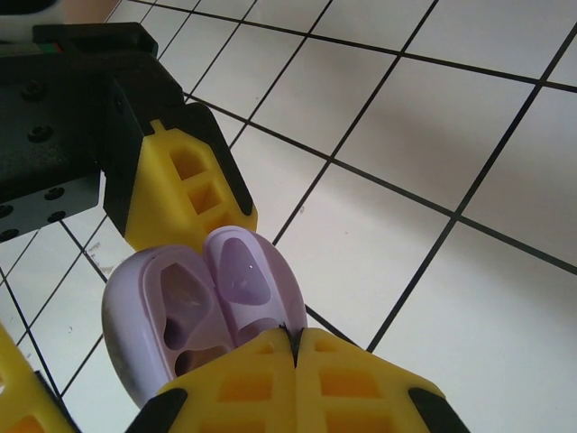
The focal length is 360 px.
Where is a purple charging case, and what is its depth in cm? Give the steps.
Location: (178, 307)
Edges: (106, 345), (283, 259)
Apparent size = √((283 - 106)² + (345 - 259)²) = 197 px
Actual size ≈ 5.0 cm
Distance from the camera = focal length · actual size / apparent size = 360 · 5.0 / 197 = 9.1 cm
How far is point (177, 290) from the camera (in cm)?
8.9
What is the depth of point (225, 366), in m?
0.07
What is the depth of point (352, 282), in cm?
23.0
